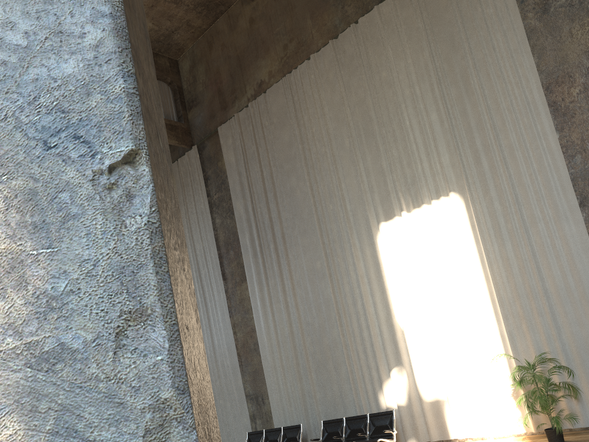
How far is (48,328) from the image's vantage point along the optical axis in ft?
2.87

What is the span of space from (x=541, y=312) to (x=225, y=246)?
834 centimetres

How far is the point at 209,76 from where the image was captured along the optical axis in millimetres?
15747

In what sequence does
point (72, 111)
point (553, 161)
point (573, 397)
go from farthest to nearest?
1. point (553, 161)
2. point (573, 397)
3. point (72, 111)

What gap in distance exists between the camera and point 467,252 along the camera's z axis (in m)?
9.83

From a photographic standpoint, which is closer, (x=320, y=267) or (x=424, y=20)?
(x=424, y=20)

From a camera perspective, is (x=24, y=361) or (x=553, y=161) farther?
(x=553, y=161)

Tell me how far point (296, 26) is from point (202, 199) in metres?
4.97

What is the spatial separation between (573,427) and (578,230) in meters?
3.08

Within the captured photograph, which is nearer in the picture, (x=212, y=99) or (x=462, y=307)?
(x=462, y=307)

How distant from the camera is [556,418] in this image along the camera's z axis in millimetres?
8491

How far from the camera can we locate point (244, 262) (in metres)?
13.9

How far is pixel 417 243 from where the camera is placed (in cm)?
1064

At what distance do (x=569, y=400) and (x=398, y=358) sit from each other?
3.15 m

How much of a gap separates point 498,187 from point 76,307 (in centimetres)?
959

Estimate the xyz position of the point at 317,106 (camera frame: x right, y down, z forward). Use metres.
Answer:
(0.52, -2.51, 12.69)

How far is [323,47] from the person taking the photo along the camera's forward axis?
1277 centimetres

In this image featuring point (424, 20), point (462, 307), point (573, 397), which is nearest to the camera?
point (573, 397)

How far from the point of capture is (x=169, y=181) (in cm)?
119

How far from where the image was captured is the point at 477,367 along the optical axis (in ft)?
31.0

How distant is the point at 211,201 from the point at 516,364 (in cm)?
917

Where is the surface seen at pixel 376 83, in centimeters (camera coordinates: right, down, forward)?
(165, -275, 1166)

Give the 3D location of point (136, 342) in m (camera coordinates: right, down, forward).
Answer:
(-0.26, 0.20, 0.88)
